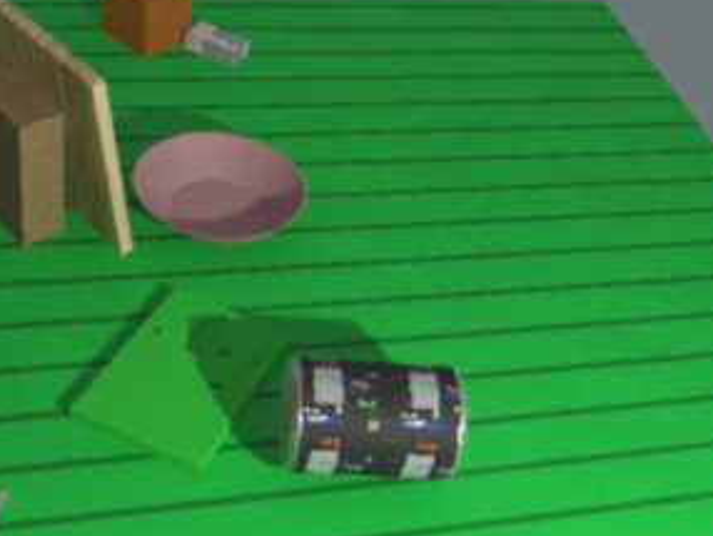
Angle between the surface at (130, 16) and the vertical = 0 deg
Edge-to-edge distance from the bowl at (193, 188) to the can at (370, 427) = 13.9 cm
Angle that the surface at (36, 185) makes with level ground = 90 deg
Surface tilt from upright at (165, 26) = 0 deg
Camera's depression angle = 40 deg
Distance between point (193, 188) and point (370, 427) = 31.5 cm
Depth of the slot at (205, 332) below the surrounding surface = 0.6 cm
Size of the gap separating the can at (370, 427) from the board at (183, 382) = 2.4 cm
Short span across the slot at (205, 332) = 1.5 cm
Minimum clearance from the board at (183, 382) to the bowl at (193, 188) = 4.1 cm
